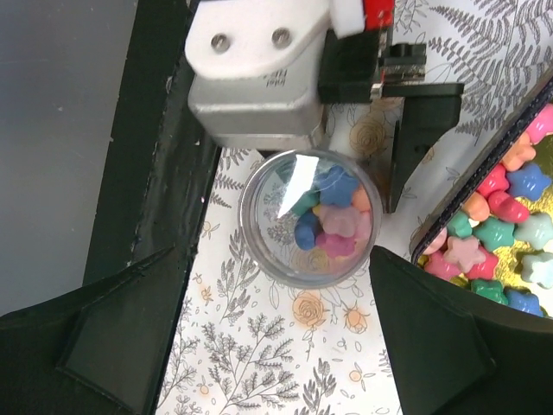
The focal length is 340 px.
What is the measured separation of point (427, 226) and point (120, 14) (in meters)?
0.331

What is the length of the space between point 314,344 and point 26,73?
16.19 inches

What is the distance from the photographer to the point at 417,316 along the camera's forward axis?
0.320ft

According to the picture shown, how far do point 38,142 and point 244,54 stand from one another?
0.372 meters

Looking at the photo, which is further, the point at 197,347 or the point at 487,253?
the point at 197,347

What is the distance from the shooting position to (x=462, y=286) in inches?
9.36

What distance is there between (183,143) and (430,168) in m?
0.210

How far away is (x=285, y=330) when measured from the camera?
293mm

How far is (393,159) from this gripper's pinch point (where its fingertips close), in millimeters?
95

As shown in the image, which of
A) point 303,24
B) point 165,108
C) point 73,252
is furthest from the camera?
point 73,252

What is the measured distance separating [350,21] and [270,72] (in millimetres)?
27

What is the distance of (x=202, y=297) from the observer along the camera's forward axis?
1.043 feet

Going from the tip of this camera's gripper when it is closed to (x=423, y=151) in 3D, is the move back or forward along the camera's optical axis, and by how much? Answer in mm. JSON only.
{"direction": "forward", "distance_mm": 32}

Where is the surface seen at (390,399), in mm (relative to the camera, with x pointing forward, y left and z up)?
(268, -90, -149)

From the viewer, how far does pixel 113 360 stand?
0.296 feet

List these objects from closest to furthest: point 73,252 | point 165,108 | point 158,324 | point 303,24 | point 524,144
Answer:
point 303,24 → point 158,324 → point 524,144 → point 165,108 → point 73,252

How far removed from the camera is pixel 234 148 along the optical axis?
0.401 feet

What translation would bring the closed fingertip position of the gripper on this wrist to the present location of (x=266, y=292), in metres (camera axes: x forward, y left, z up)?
(0.146, 0.008, -0.051)

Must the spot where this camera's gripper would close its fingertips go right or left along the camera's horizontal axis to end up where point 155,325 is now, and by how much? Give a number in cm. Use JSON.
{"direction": "left", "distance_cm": 4.2}

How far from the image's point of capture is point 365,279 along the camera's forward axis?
26.6 centimetres

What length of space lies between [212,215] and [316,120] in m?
0.215

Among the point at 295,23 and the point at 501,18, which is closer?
the point at 295,23

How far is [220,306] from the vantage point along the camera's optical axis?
312 millimetres

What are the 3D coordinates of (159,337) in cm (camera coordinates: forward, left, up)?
(12.4, 4.3, -4.6)

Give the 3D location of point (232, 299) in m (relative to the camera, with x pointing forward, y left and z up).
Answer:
(0.307, 0.040, -0.080)

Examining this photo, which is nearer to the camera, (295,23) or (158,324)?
(295,23)

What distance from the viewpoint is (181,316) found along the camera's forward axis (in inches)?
12.93
